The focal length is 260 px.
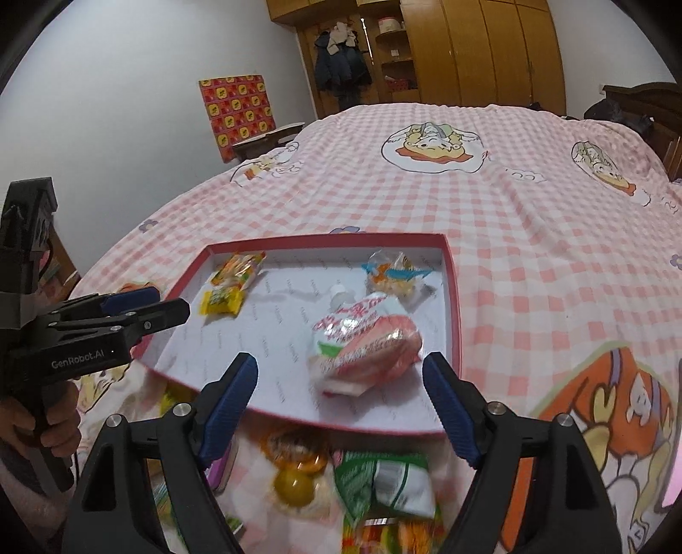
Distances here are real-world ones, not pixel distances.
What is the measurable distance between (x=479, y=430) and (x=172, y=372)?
258 millimetres

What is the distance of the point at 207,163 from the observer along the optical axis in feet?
5.665

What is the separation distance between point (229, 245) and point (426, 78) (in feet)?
9.236

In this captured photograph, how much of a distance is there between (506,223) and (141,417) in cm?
48.7

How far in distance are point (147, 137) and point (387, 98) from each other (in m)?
2.612

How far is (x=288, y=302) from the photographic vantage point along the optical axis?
0.802 feet

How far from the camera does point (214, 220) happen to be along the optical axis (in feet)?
1.525

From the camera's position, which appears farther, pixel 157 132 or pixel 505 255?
pixel 157 132

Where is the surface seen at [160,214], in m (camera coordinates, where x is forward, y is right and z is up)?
(0.550, -0.475, 0.188)

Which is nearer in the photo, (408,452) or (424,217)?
(408,452)

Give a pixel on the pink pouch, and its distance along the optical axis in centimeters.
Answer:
(367, 345), 15.5 centimeters

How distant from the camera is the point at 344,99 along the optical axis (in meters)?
2.752

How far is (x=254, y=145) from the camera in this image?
191.0cm

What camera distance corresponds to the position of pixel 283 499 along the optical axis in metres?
0.122

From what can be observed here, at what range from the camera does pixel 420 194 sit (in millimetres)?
393

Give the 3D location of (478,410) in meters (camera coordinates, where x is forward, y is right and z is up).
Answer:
(0.070, 0.045, -0.040)

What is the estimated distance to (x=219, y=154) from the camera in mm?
1807

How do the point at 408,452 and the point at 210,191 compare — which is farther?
the point at 210,191
